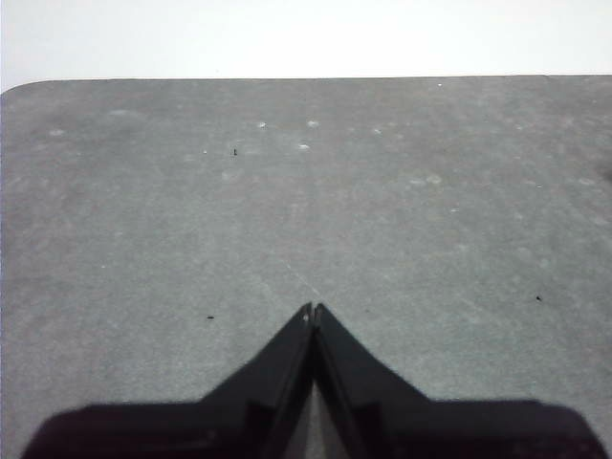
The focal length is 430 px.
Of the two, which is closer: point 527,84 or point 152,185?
point 152,185

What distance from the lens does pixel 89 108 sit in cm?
58.3

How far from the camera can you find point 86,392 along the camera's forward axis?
0.766ft

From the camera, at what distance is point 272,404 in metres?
0.077

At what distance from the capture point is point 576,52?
0.726m

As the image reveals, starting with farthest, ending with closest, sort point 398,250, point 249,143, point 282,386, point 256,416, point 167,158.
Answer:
point 249,143
point 167,158
point 398,250
point 282,386
point 256,416

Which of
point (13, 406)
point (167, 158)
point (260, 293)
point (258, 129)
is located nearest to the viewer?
point (13, 406)

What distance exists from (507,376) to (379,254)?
0.407ft

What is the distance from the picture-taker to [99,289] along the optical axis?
0.979 feet

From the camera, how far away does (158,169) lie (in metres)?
0.443

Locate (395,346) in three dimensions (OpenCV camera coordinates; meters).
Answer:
(0.050, 0.070, 0.263)

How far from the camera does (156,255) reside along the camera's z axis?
0.329 m

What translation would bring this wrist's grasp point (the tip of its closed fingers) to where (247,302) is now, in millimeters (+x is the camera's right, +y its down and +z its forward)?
(-44, 22, 158)

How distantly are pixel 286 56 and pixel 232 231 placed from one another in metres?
0.432

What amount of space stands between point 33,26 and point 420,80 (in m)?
0.588

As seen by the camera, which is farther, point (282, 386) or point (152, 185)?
point (152, 185)

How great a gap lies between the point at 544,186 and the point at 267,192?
271 mm

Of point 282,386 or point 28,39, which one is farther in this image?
point 28,39

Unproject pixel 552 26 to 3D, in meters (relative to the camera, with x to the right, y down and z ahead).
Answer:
(0.382, -0.327, 0.697)

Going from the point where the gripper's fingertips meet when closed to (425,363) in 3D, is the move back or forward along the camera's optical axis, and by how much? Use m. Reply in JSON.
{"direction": "forward", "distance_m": 0.120}

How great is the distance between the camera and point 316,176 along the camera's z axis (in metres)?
0.439

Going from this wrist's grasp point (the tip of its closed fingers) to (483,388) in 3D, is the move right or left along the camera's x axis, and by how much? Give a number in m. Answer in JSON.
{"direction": "right", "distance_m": 0.094}

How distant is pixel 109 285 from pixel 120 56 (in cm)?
49.6

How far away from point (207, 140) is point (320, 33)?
0.291 metres

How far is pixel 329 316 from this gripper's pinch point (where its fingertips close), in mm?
12

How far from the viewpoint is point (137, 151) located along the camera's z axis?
47.6 centimetres

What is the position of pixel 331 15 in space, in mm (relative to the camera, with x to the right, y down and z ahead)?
(27, -324, 658)
